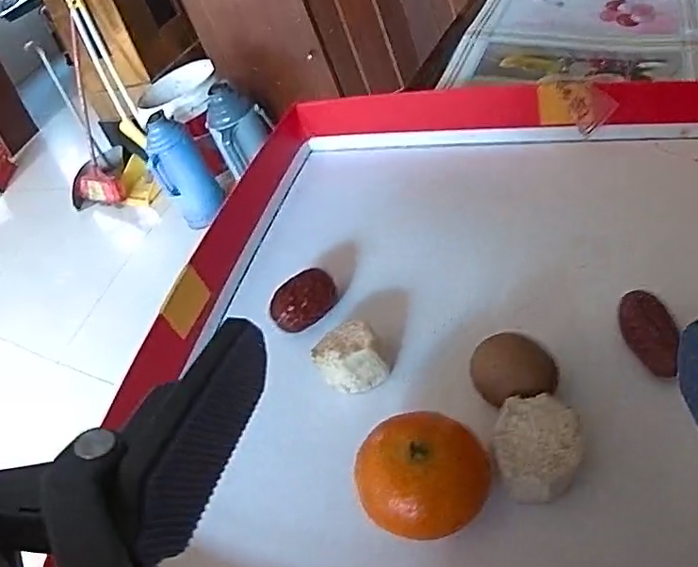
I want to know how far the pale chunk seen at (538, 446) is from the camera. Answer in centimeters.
That's 14.1 centimeters.
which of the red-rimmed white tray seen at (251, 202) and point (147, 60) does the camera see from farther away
I'd go with point (147, 60).
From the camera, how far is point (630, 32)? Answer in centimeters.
Estimated at 31.1 centimeters.
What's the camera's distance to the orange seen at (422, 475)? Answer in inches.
Looks like 5.4 inches.
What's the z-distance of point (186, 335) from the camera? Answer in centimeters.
Point (186, 335) sits about 21.9 centimeters away.
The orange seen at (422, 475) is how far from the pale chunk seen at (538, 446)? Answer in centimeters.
Around 3.1 centimeters.
